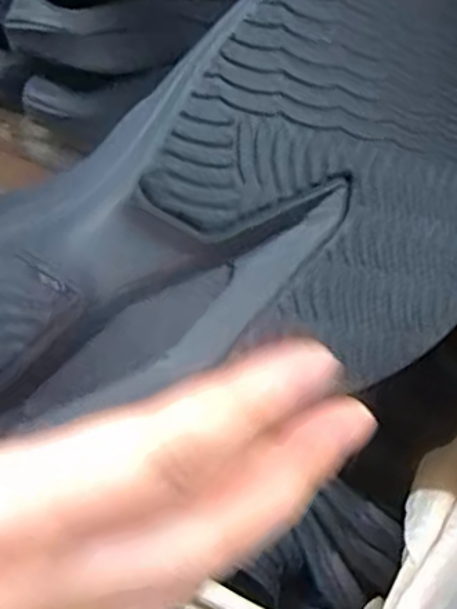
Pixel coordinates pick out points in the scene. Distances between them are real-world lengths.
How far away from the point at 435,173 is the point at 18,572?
0.521 feet

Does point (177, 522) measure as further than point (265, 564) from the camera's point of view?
No

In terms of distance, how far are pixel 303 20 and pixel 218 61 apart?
2.5 centimetres

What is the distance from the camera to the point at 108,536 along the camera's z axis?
0.503 ft

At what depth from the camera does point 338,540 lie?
1.027 meters

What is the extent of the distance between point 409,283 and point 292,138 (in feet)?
0.181

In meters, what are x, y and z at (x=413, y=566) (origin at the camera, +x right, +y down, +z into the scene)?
(0.200, 0.283, 0.811)

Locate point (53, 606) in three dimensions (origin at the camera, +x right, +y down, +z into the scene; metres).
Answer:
(-0.037, 0.063, 0.155)

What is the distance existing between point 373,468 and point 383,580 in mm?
182

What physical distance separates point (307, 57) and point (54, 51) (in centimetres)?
40.7

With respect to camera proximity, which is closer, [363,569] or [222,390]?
[222,390]

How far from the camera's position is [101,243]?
0.673 ft

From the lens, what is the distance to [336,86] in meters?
0.214

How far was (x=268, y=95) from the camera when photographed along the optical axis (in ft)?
0.679

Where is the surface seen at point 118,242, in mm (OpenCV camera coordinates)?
(-28, -15, 206)

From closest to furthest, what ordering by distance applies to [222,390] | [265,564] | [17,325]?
[222,390], [17,325], [265,564]

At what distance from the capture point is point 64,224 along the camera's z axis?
208mm

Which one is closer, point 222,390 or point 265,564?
point 222,390

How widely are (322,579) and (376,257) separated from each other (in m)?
0.871

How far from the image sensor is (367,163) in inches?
8.74

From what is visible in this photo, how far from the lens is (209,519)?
0.164m

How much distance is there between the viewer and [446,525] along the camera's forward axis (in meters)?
0.827

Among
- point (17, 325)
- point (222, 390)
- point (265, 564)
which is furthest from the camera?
point (265, 564)
